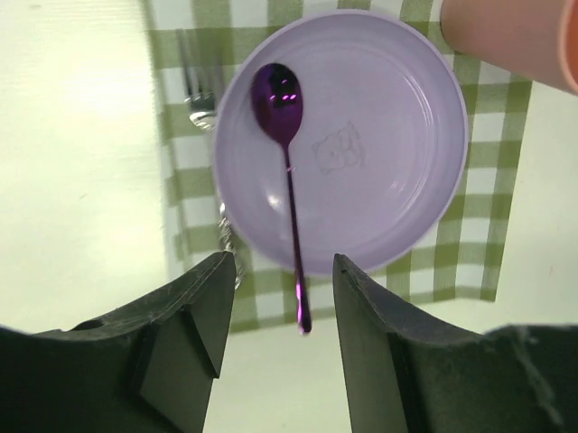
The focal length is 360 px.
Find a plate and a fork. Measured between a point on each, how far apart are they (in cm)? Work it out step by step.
Plate: at (377, 149), depth ≈ 28.9 cm
Fork: at (205, 89), depth ≈ 25.4 cm
Gap across the image ≈ 13.7 cm
Depth gap = 28.9 − 25.4 = 3.5 cm
Distance = √(gap across the image² + depth gap²) = √(13.7² + 3.5²) = 14.1 cm
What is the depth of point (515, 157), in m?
0.31
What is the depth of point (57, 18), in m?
0.23
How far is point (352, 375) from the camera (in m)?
0.10
